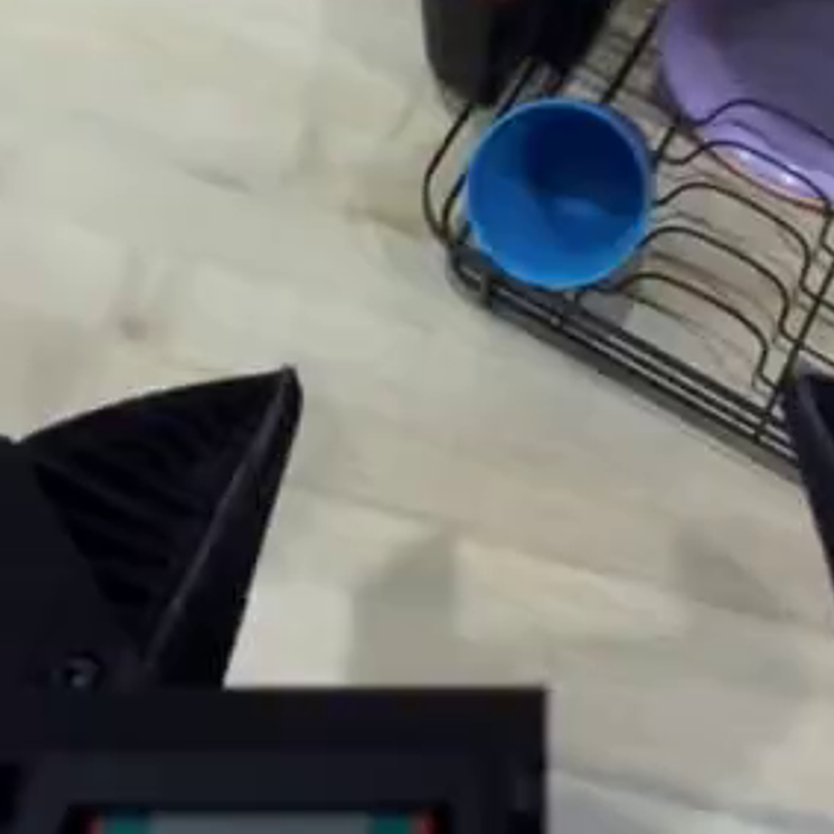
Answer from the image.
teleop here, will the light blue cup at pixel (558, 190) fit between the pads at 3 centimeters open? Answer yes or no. no
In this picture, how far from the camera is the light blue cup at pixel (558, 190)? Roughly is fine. That's 0.48 meters.
